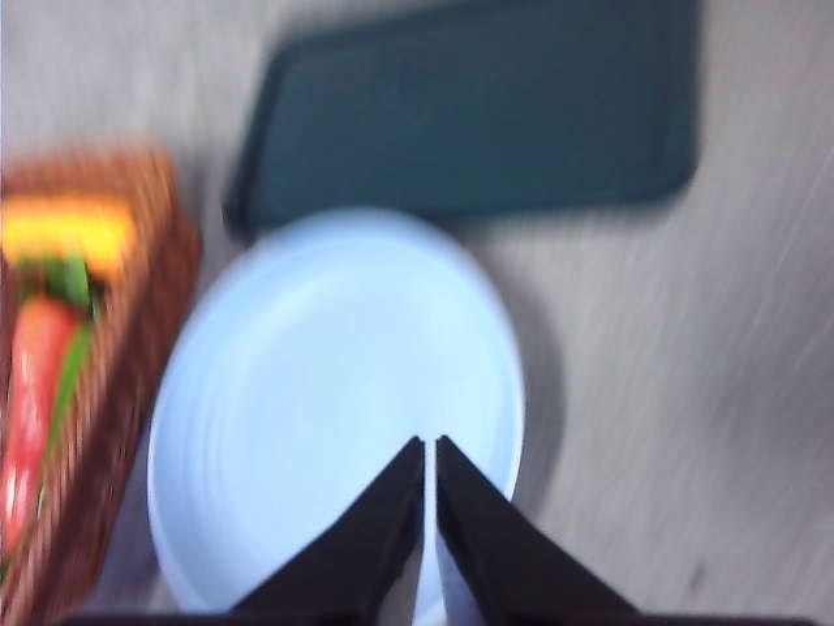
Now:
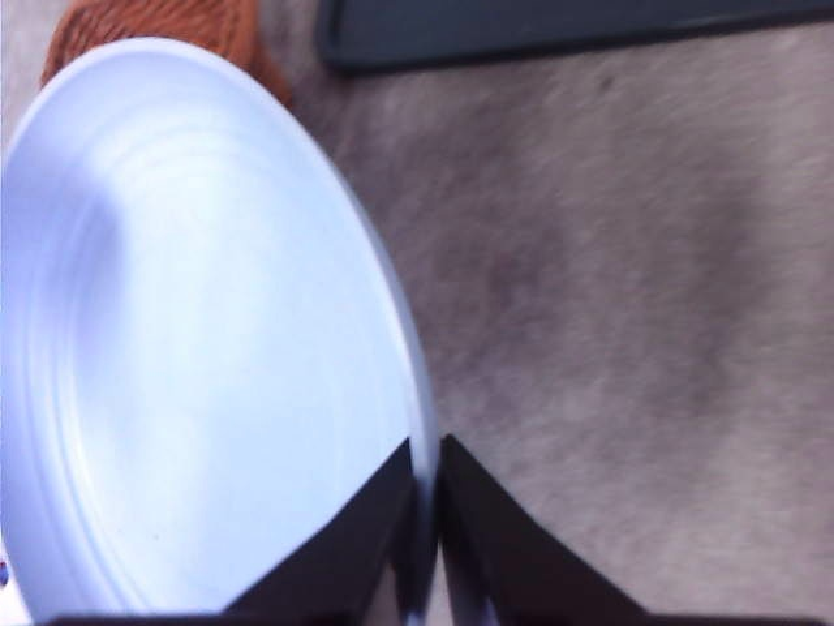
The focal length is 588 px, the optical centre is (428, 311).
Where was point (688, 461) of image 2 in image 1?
hidden
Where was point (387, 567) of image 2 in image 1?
on the gripper
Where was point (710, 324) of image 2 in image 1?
[541, 450]
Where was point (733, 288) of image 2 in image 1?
[555, 421]
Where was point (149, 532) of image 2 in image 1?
out of view
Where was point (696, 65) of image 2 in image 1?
[522, 246]
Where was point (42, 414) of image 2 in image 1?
out of view
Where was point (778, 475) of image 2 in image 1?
hidden
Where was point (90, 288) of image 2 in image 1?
out of view
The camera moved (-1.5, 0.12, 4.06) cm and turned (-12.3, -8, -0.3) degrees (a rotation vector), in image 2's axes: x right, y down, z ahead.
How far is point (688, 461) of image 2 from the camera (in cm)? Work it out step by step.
In image 1: hidden, so can't triangulate
Depth ≈ 19.5 cm
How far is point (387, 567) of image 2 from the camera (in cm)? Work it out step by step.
In image 1: it moves with the camera, so can't triangulate
Depth ≈ 7.5 cm
